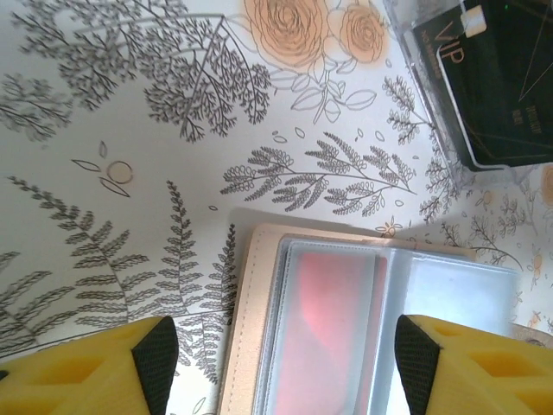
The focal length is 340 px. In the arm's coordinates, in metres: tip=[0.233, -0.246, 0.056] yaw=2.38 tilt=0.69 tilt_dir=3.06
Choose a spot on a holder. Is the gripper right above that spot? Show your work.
Holder: pixel (246, 328)
Where the gripper would land: (226, 294)
Error right in the picture ≈ 0.009 m
Error up in the picture ≈ -0.015 m
Picture right, in the arm's axes = (cos(yaw), sin(yaw)) = (cos(2.38), sin(2.38)) = (-0.724, 0.690)
Picture up, in the arm's axes = (-sin(yaw), cos(yaw)) = (-0.690, -0.724)
Move = error right * picture right + error up * picture up = 0.009 * (-0.724, 0.690) + (-0.015) * (-0.690, -0.724) = (0.004, 0.017) m
New position = tip + move = (0.233, -0.246) + (0.004, 0.017) = (0.237, -0.229) m
Length of the move = sqrt(0.004^2 + 0.017^2) = 0.017 m
Lined up (within 0.02 m)? 0.017 < 0.02, so yes
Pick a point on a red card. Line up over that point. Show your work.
Red card: pixel (333, 328)
Where the gripper would land: (226, 294)
Error right in the picture ≈ 0.050 m
Error up in the picture ≈ -0.024 m
Picture right, in the arm's axes = (cos(yaw), sin(yaw)) = (cos(2.38), sin(2.38)) = (-0.724, 0.690)
Picture up, in the arm's axes = (-sin(yaw), cos(yaw)) = (-0.690, -0.724)
Move = error right * picture right + error up * picture up = 0.050 * (-0.724, 0.690) + (-0.024) * (-0.690, -0.724) = (-0.020, 0.052) m
New position = tip + move = (0.233, -0.246) + (-0.020, 0.052) = (0.213, -0.194) m
Length of the move = sqrt((-0.020)^2 + 0.052^2) = 0.056 m
Lined up before the move (within 0.02 m)? 0.056 >= 0.02, so no
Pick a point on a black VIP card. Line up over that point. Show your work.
Black VIP card: pixel (492, 78)
Where the gripper would land: (226, 294)
Error right in the picture ≈ 0.125 m
Error up in the picture ≈ 0.093 m
Picture right, in the arm's axes = (cos(yaw), sin(yaw)) = (cos(2.38), sin(2.38)) = (-0.724, 0.690)
Picture up, in the arm's axes = (-sin(yaw), cos(yaw)) = (-0.690, -0.724)
Move = error right * picture right + error up * picture up = 0.125 * (-0.724, 0.690) + 0.093 * (-0.690, -0.724) = (-0.155, 0.019) m
New position = tip + move = (0.233, -0.246) + (-0.155, 0.019) = (0.078, -0.227) m
Length of the move = sqrt((-0.155)^2 + 0.019^2) = 0.156 m
Lined up before the move (within 0.02 m)? 0.156 >= 0.02, so no
